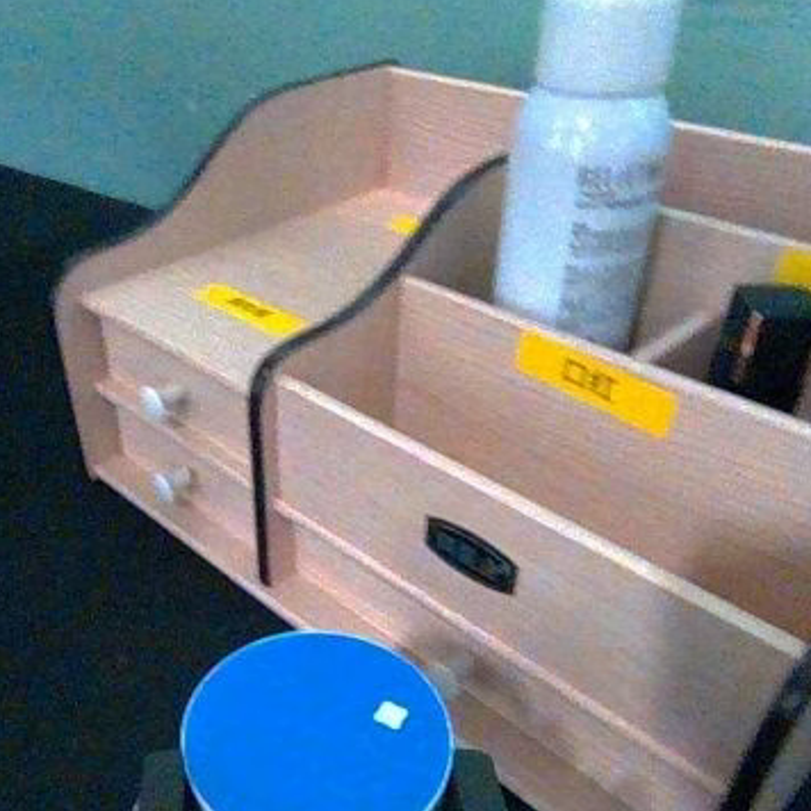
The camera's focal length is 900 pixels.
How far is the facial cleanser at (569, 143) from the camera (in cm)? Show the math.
Real size ≈ 4.0 cm
Opposite edges: (518, 133), (663, 163)
Size in the image = sqrt((663 - 518)^2 + (163 - 133)^2) = 148 px
Depth = focal length * real size / size in the image = 900 * 4.0 / 148 = 24.3 cm
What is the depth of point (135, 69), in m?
0.604
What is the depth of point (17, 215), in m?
0.651
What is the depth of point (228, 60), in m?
0.548
